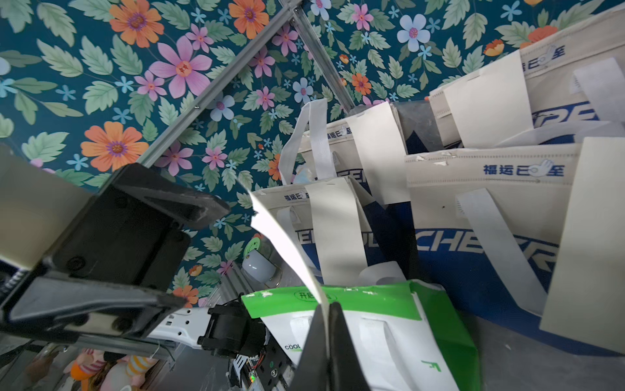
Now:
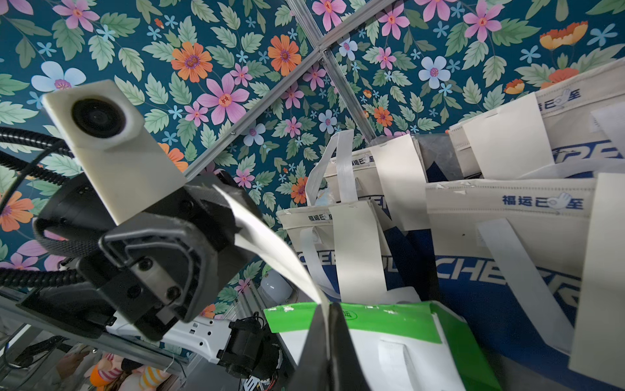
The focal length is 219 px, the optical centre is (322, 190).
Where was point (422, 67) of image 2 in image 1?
[401, 28]
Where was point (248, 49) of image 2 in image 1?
[205, 6]
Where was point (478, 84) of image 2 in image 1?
[458, 45]
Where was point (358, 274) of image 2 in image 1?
[339, 252]
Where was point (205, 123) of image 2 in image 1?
[163, 97]
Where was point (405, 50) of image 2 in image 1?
[383, 7]
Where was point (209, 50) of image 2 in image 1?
[157, 7]
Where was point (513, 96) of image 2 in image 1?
[492, 59]
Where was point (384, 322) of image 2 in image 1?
[364, 302]
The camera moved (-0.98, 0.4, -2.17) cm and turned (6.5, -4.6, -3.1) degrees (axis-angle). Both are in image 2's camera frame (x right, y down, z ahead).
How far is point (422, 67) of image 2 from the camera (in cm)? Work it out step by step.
Match in image 1: (401, 28)
Lens distortion: small, but non-square pixels can throw off triangulation
Depth by eye ≈ 62.2 cm
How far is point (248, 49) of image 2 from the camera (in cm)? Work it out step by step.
Match in image 1: (205, 6)
Lens distortion: small, but non-square pixels can throw off triangulation
Depth by eye ≈ 67.2 cm
